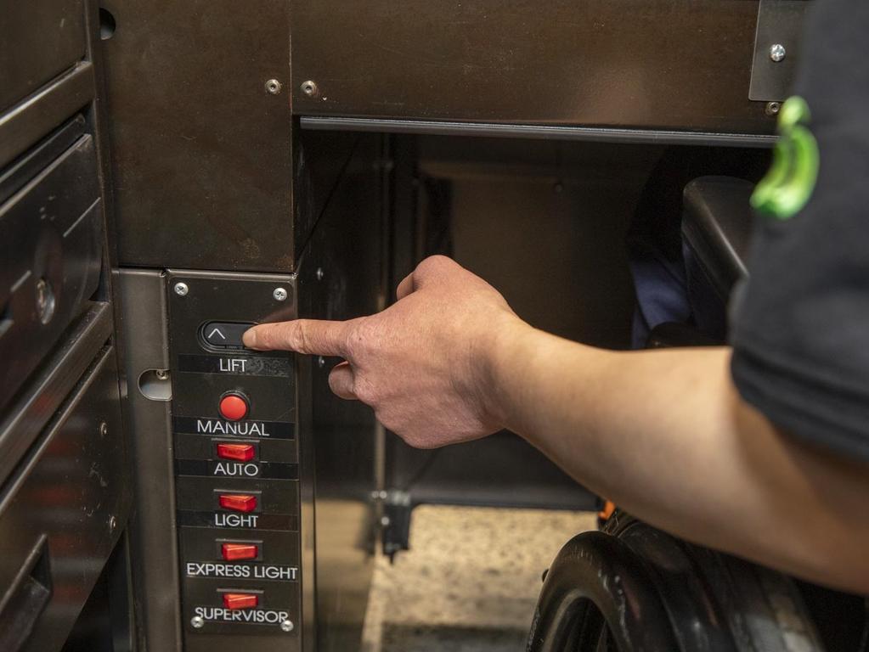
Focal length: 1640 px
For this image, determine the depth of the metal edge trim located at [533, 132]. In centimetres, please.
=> 138.0
